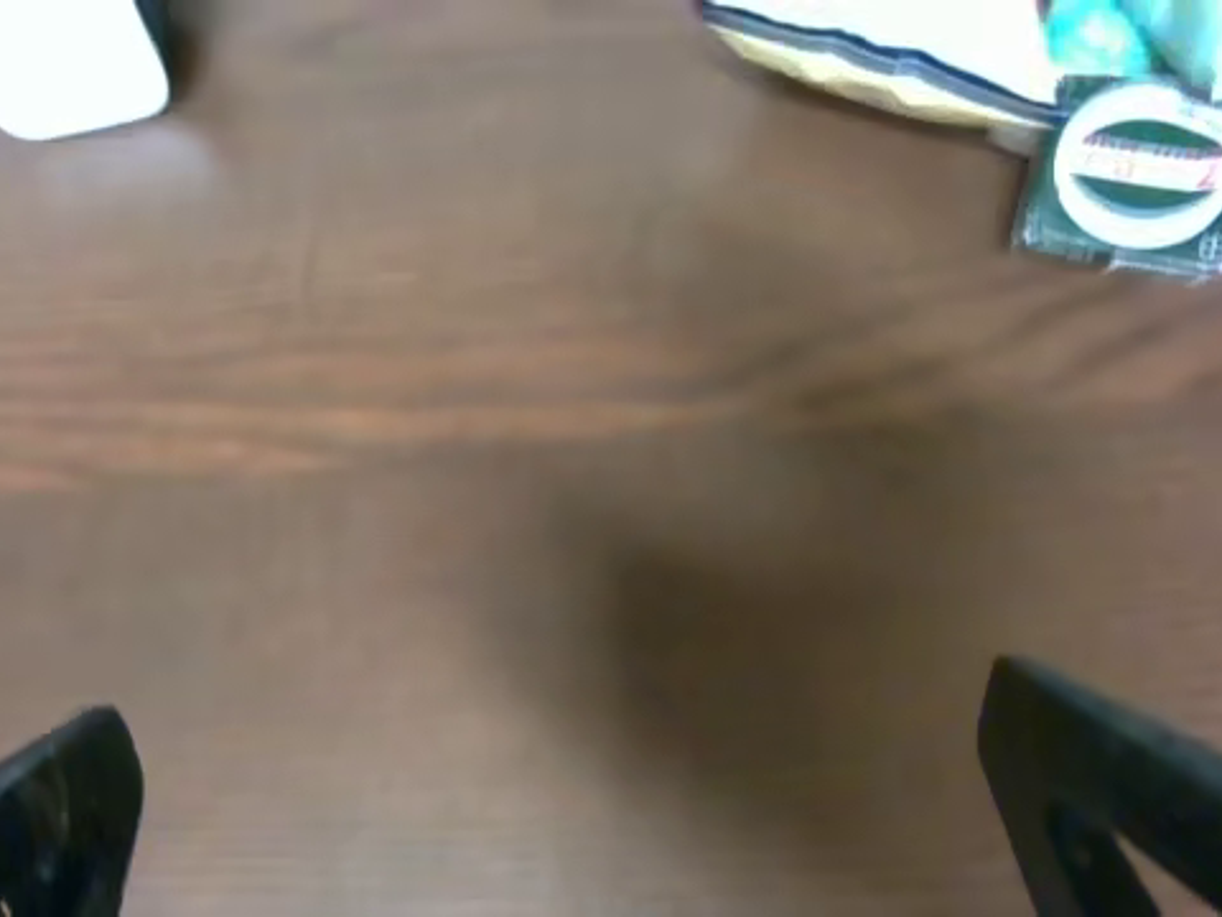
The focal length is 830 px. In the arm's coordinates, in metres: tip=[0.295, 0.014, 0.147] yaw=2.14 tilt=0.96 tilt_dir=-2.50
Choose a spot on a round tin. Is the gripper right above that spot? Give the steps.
Round tin: pixel (1146, 174)
Spot straight below the gripper: (586, 860)
Offset right in the picture ≈ 0.193 m
Offset up in the picture ≈ 0.203 m
Picture right, in the arm's axes = (cos(yaw), sin(yaw)) = (cos(2.14), sin(2.14)) = (-0.539, 0.842)
Picture up, in the arm's axes = (-sin(yaw), cos(yaw)) = (-0.842, -0.539)
Move = offset right × picture right + offset up × picture up = 0.193 × (-0.539, 0.842) + 0.203 × (-0.842, -0.539) = (-0.275, 0.053) m
Target = tip + move = (0.295, 0.014) + (-0.275, 0.053) = (0.020, 0.067) m
Distance to move = √((-0.275)² + 0.053²) = 0.280 m
Lined up (within 0.02 m)? 0.280 ≥ 0.02, so no
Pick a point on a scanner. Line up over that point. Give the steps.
Scanner: pixel (49, 62)
Spot straight below the gripper: (586, 860)
Offset right in the picture ≈ -0.236 m
Offset up in the picture ≈ 0.321 m
Picture right, in the arm's axes = (cos(yaw), sin(yaw)) = (cos(2.14), sin(2.14)) = (-0.539, 0.842)
Picture up, in the arm's axes = (-sin(yaw), cos(yaw)) = (-0.842, -0.539)
Move = offset right × picture right + offset up × picture up = -0.236 × (-0.539, 0.842) + 0.321 × (-0.842, -0.539) = (-0.143, -0.372) m
Target = tip + move = (0.295, 0.014) + (-0.143, -0.372) = (0.152, -0.358) m
Distance to move = √((-0.143)² + (-0.372)²) = 0.399 m
Lined up already (within 0.02 m)? 0.399 ≥ 0.02, so no
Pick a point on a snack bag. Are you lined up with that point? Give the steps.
Snack bag: pixel (874, 52)
Spot straight below the gripper: (586, 860)
Offset right in the picture ≈ 0.109 m
Offset up in the picture ≈ 0.252 m
Picture right, in the arm's axes = (cos(yaw), sin(yaw)) = (cos(2.14), sin(2.14)) = (-0.539, 0.842)
Picture up, in the arm's axes = (-sin(yaw), cos(yaw)) = (-0.842, -0.539)
Move = offset right × picture right + offset up × picture up = 0.109 × (-0.539, 0.842) + 0.252 × (-0.842, -0.539) = (-0.271, -0.044) m
Target = tip + move = (0.295, 0.014) + (-0.271, -0.044) = (0.024, -0.030) m
Distance to move = √((-0.271)² + (-0.044)²) = 0.275 m
Lined up (within 0.02 m)? 0.275 ≥ 0.02, so no
